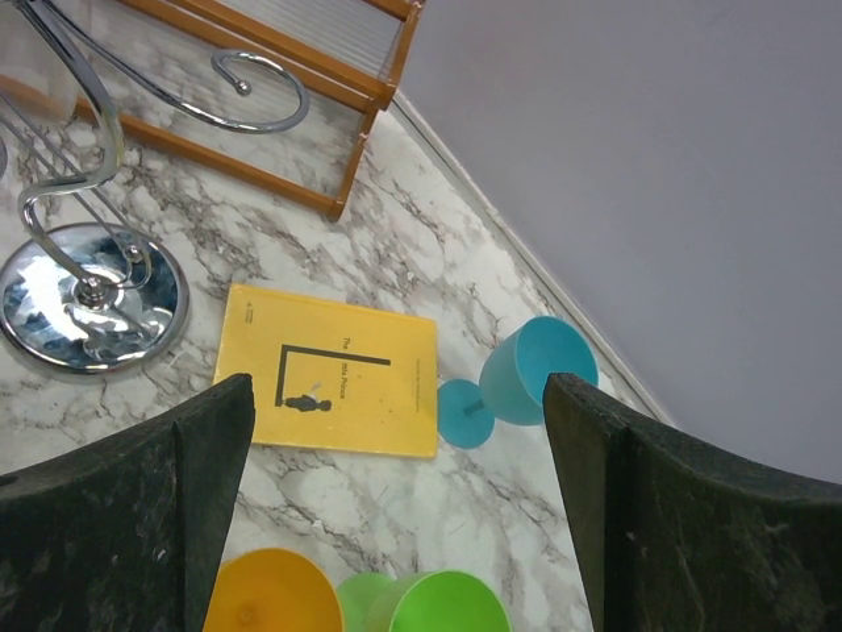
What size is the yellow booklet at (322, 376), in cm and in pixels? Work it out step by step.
Physical size: about 21.2 cm
Edge pixels: (219, 358), (435, 396)
Size in the image = sqrt((435 - 219)^2 + (396 - 358)^2) = 219 px
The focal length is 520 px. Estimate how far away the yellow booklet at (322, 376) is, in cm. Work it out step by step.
Depth = focal length * physical size / size in the image = 520 * 21.2 / 219 = 50.3 cm
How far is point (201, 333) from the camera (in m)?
0.477
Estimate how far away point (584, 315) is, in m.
0.689
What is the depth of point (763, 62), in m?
0.431
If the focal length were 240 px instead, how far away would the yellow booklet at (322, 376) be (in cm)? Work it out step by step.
Depth = focal length * physical size / size in the image = 240 * 21.2 / 219 = 23.2 cm
